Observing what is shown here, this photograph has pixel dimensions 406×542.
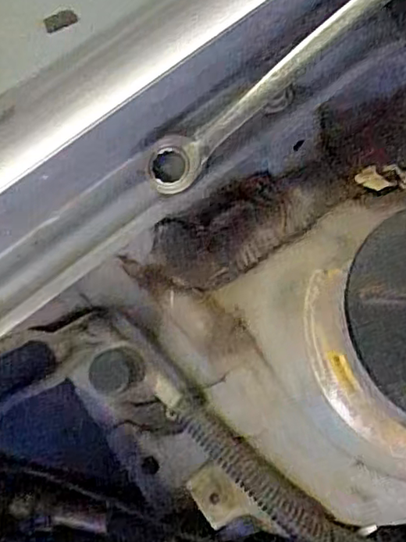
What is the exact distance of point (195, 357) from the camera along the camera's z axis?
12.17 inches

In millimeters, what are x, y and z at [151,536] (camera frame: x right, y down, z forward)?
(-36, 182, 432)

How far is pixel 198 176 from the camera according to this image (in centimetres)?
27.5

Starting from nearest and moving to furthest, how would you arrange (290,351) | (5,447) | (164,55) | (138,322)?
(164,55)
(290,351)
(138,322)
(5,447)

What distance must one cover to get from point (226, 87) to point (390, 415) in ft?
0.523

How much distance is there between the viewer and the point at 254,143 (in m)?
0.279

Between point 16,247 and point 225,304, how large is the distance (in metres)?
0.103

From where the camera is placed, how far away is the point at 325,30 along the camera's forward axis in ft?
0.868

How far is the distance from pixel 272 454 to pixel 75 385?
17.9 centimetres

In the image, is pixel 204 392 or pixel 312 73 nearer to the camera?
pixel 312 73

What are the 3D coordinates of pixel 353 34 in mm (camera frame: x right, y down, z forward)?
(68, -106, 270)

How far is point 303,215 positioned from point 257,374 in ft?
0.266

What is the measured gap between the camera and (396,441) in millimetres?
263

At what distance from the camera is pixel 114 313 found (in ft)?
1.078

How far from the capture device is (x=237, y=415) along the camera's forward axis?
0.301m

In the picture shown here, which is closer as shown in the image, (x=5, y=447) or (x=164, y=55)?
(x=164, y=55)

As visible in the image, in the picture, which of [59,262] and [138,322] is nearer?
[59,262]

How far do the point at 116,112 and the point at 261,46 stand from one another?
7.1cm

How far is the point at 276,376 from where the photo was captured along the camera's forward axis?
0.949 feet

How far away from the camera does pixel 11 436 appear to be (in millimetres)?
447

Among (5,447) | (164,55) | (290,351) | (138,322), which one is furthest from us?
(5,447)

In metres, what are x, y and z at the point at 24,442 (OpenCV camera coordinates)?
(-0.129, 0.123, 0.447)

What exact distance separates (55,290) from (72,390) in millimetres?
169
